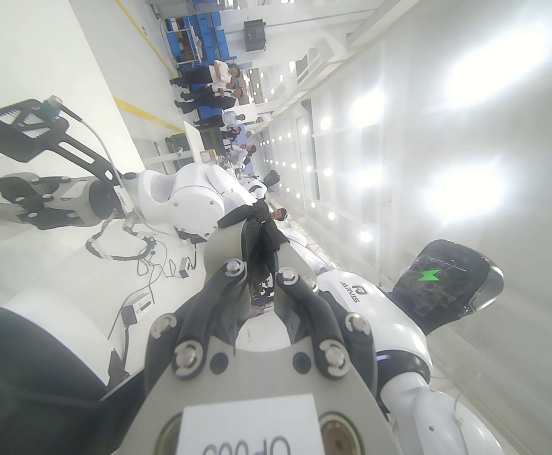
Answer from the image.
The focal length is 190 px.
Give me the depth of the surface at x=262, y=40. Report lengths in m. 4.636 meters.
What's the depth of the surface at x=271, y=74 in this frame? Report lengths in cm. 631.8 centimeters.
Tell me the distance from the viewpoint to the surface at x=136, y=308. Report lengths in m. 1.367 meters.
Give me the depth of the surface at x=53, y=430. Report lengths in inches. 19.6 inches.
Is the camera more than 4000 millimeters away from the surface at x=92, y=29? No.
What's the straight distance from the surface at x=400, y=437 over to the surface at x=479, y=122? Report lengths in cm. 452.6 centimeters.
